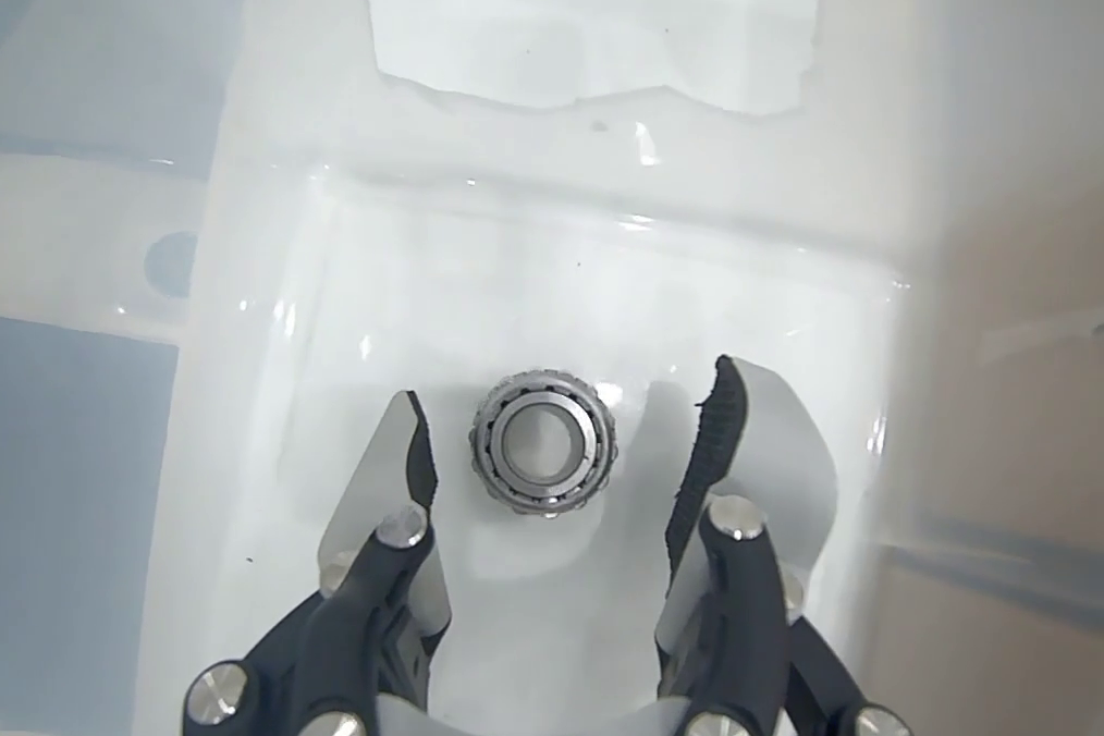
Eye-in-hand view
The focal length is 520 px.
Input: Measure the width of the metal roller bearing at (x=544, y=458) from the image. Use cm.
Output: 3.5cm
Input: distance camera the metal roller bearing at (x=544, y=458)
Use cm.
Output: 12.8cm
